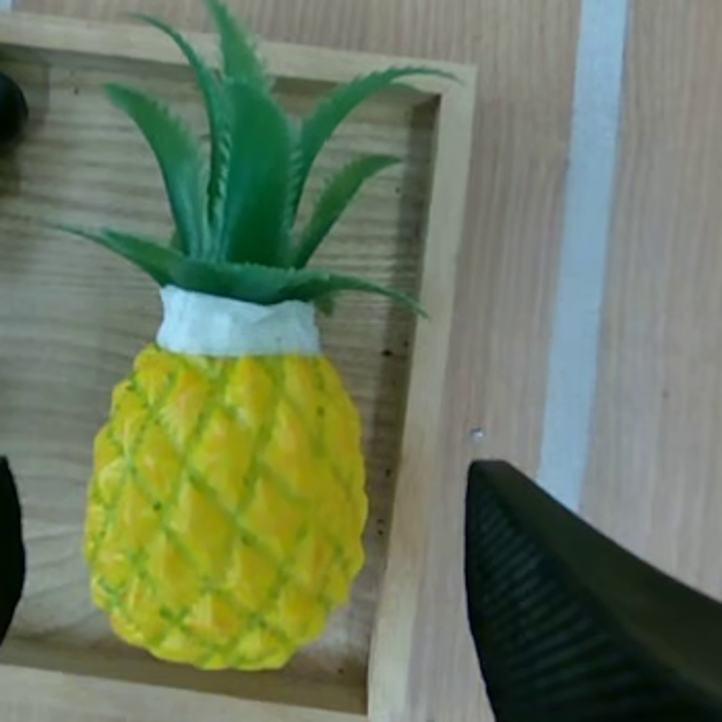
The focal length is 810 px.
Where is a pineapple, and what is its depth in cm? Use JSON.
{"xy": [224, 543], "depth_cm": 14.2}
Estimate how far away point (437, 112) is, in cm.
19.4
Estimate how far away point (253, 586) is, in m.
0.143
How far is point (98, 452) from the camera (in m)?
0.160
